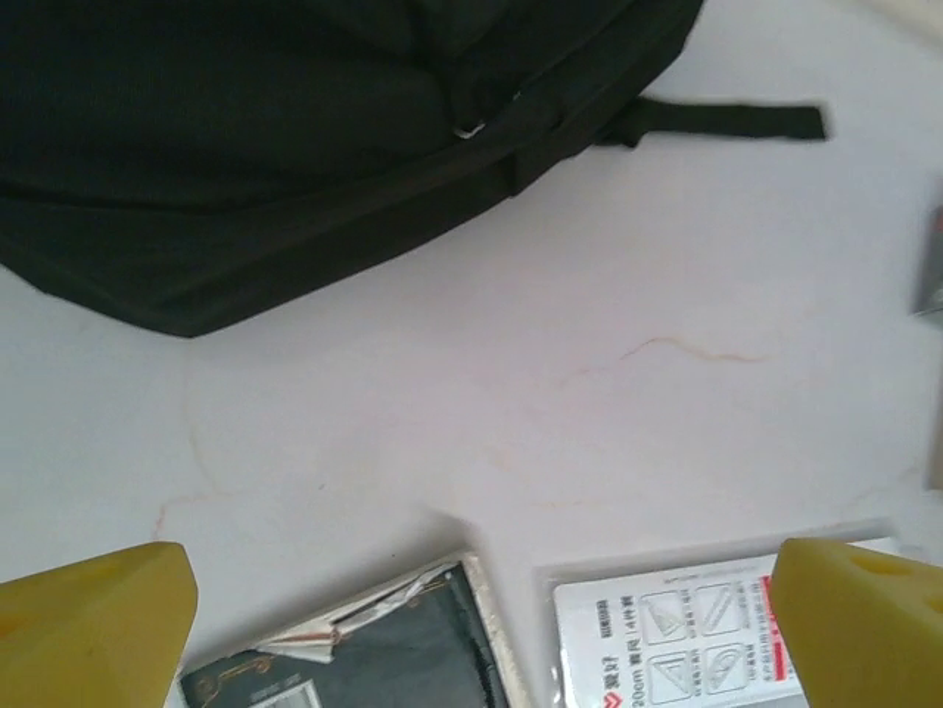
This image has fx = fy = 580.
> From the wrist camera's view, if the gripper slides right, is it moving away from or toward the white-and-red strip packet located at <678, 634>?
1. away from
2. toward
2. toward
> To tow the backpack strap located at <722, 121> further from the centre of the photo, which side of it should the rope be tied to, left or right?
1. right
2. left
1. right
